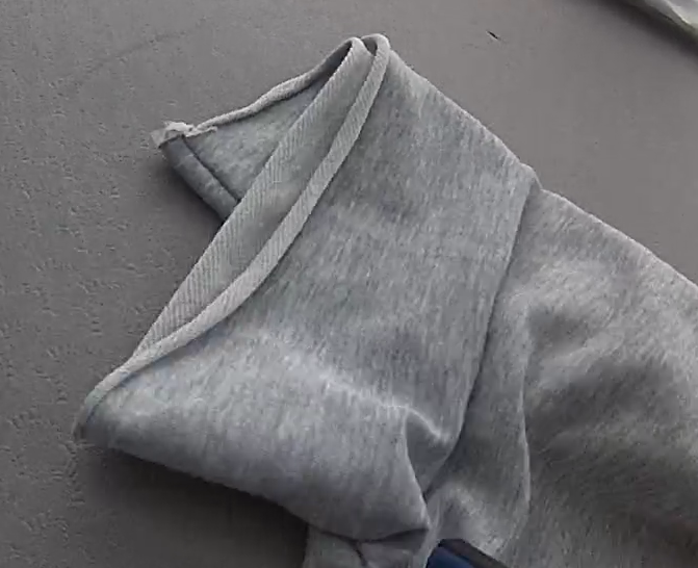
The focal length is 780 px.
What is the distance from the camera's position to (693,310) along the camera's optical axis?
0.21 metres

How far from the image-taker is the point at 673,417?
196mm

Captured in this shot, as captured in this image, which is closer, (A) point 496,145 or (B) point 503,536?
(B) point 503,536

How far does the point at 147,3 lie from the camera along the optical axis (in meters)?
0.28

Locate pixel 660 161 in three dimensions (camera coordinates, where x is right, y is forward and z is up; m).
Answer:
(0.134, 0.310, 0.053)

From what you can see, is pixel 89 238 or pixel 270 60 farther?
pixel 270 60

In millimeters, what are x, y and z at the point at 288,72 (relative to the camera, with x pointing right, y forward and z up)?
(-19, 272, 76)

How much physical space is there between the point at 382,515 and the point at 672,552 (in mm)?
103

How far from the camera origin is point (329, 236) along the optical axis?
0.646ft

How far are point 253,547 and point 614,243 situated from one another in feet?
0.43

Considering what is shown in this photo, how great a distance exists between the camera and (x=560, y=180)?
28.2 centimetres

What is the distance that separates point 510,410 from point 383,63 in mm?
98

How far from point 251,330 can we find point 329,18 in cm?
16.5

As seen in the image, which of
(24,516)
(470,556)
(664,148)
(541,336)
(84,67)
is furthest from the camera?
(664,148)

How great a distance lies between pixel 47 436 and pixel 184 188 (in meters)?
0.09

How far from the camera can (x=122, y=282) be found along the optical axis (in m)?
0.21

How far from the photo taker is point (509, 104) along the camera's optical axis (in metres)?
0.30

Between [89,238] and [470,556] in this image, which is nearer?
[470,556]

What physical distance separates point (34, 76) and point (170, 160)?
62 mm

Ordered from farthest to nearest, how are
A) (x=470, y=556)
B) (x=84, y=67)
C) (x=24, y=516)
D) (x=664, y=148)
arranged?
1. (x=664, y=148)
2. (x=84, y=67)
3. (x=24, y=516)
4. (x=470, y=556)

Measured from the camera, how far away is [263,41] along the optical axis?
0.28 meters

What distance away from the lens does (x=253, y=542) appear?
0.18 metres

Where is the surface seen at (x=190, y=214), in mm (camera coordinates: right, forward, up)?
(-46, 226, 21)
